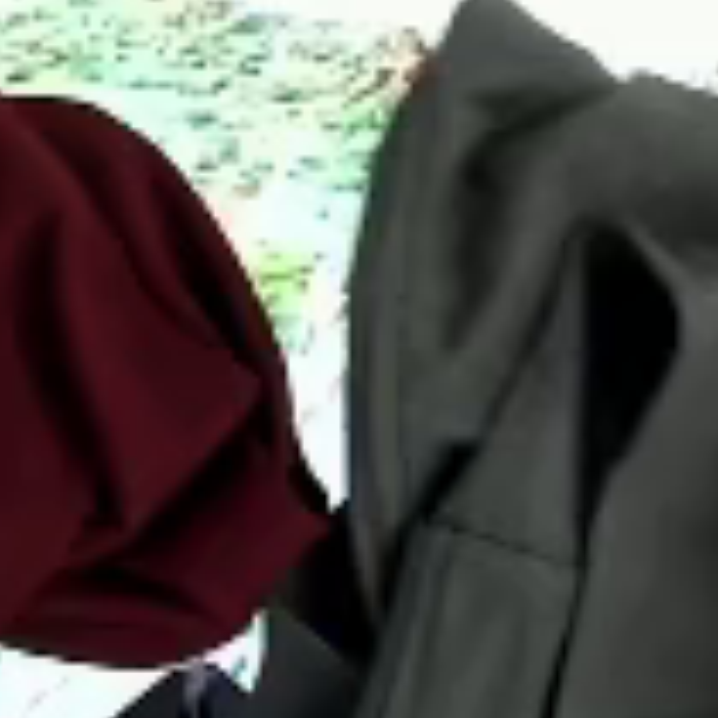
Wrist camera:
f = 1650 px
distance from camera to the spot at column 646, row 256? It's 0.337 m away.
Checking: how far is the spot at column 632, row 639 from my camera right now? Approximately 0.340 m.
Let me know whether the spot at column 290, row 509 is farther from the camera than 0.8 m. no
